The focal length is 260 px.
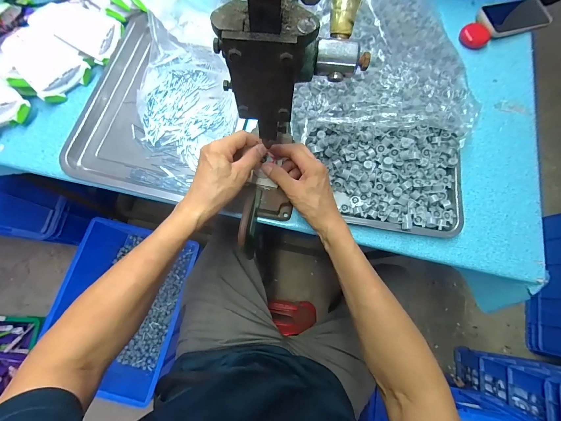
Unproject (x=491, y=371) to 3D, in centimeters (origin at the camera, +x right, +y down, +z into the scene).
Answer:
(72.7, 55.5, 90.9)

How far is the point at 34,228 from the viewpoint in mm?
819

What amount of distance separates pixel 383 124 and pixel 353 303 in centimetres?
29.2

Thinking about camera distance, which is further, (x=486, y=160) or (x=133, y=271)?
(x=486, y=160)

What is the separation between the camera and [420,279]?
114.3 centimetres

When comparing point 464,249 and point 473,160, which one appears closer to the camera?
point 464,249

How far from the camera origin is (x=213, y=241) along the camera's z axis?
0.632m

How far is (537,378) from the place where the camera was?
75.9cm

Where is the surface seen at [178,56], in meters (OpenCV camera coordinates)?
(-0.205, -0.307, 0.528)

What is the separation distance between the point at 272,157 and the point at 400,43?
36.5cm

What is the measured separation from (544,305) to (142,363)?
1594 mm

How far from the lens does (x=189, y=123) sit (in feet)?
1.606

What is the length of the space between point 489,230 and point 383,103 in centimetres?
28.2

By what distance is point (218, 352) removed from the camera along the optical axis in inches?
18.09

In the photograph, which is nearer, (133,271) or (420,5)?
(133,271)

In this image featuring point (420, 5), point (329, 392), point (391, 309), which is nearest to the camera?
point (391, 309)

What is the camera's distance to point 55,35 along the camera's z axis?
482 millimetres

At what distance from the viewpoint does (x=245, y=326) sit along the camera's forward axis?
536mm

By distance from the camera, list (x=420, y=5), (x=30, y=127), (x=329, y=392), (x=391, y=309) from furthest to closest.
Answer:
(x=420, y=5), (x=30, y=127), (x=329, y=392), (x=391, y=309)

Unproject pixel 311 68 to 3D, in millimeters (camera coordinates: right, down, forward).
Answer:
(27, -125, 233)

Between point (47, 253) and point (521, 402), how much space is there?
1.782 m

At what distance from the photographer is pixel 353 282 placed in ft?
1.152

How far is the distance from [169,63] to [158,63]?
0.020 m
